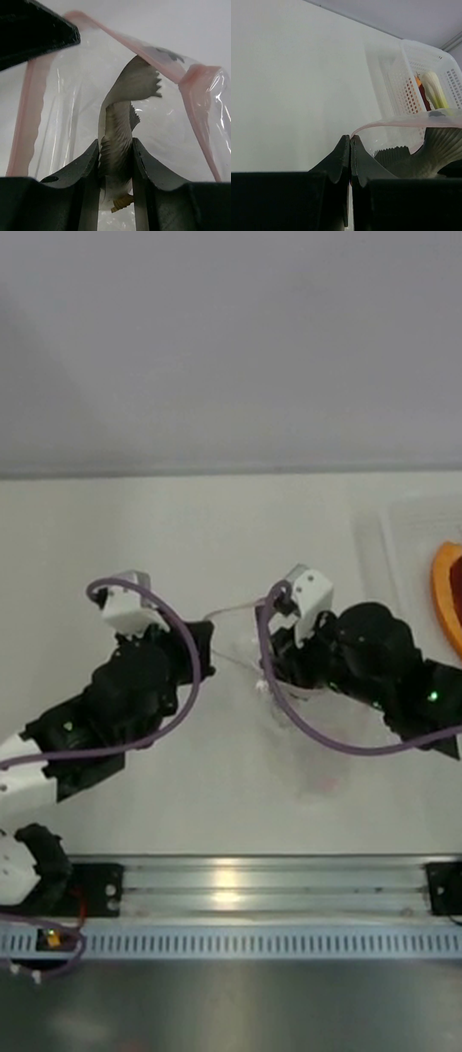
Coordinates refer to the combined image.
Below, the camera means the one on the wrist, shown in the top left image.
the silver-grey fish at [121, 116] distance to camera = 10.7 centimeters
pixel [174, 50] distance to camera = 39.4 centimeters
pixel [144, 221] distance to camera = 7.3 centimeters
